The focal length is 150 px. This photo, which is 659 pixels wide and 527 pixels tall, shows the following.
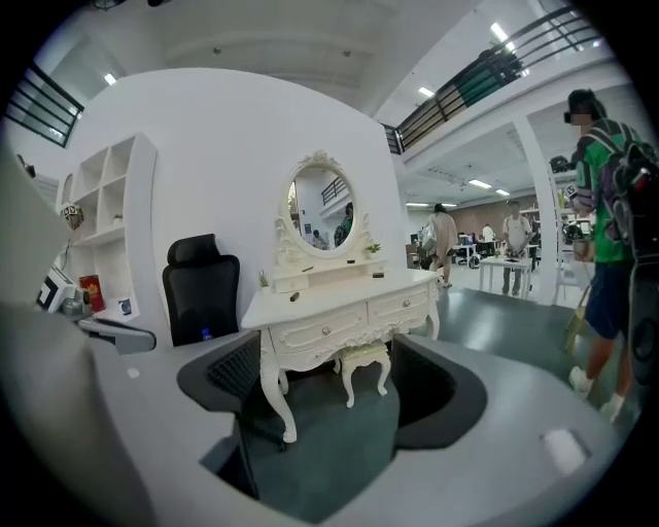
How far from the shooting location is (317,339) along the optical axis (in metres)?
0.548

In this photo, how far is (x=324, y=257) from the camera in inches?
38.02

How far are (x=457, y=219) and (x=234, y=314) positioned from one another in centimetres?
654.0

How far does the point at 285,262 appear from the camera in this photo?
89.8cm

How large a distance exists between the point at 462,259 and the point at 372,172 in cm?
557.7

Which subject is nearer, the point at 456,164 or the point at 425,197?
the point at 456,164

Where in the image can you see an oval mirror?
[321, 211]

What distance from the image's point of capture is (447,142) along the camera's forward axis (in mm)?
1974

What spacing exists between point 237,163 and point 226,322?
98.6cm

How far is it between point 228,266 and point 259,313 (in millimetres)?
436

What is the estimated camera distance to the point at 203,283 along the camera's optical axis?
2.397ft

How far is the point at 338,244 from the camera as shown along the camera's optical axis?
1.042 metres

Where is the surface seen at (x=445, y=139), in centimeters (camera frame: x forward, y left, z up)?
(197.8, -210.7, 216.5)

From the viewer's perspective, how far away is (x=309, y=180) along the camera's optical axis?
3.174ft

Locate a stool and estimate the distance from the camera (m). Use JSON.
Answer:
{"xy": [363, 360], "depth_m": 0.718}

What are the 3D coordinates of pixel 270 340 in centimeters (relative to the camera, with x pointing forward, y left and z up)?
(50.6, 21.0, -29.2)

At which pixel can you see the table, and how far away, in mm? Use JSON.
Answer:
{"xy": [339, 300], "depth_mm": 604}

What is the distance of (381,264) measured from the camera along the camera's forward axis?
0.970m

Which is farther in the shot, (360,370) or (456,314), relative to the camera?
(456,314)

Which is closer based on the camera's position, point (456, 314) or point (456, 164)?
point (456, 314)
